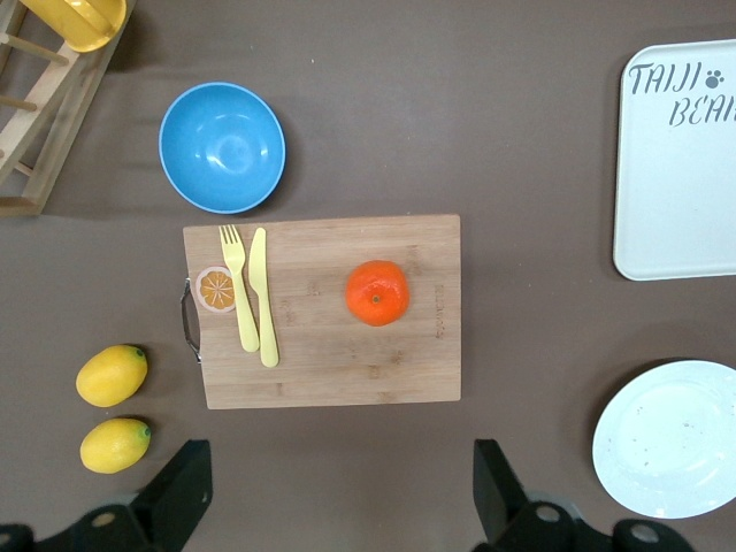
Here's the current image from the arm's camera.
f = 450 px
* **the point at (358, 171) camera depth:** 52.8cm
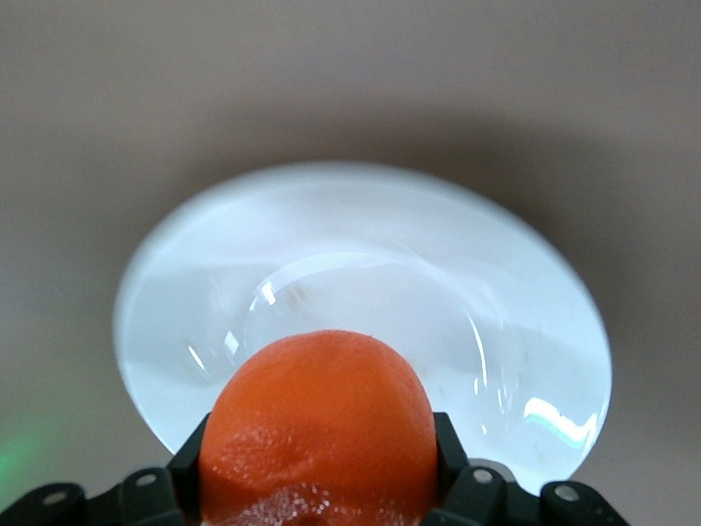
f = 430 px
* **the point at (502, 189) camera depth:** 17.5cm
